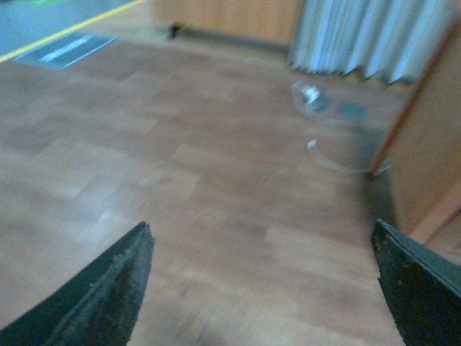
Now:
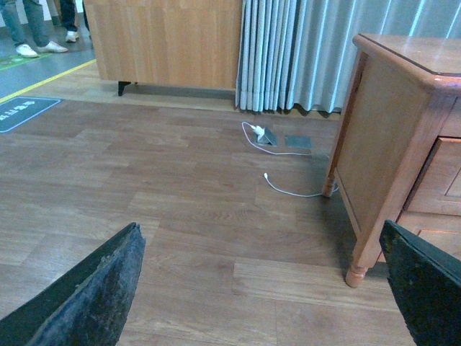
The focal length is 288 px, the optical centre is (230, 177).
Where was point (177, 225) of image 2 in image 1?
[216, 182]
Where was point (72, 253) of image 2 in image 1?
[118, 195]
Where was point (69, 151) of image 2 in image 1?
[120, 93]
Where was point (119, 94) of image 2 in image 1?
[172, 37]
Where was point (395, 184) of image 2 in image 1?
[458, 182]
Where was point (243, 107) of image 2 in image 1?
[297, 65]
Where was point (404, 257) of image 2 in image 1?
on the gripper
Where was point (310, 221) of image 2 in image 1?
[351, 199]
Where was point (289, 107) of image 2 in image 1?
[348, 70]
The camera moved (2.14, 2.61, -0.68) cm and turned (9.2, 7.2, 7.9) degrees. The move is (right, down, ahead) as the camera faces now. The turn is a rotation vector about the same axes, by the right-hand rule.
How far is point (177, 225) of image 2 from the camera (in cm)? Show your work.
In image 1: (216, 182)
Lens distortion: small
With the camera's turn undone = (216, 182) rotated by (-9.2, -7.2, -7.9) degrees = (183, 234)
Disparity in y = 234 - 225 = 9 px, too small to triangulate
Estimated depth ≈ 89.2 cm
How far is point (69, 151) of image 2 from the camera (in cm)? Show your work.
In image 1: (120, 93)
Lens distortion: small
With the camera's turn undone = (120, 93) rotated by (-9.2, -7.2, -7.9) degrees = (72, 156)
Disparity in y = 156 - 151 = 5 px, too small to triangulate
Estimated depth ≈ 123.1 cm
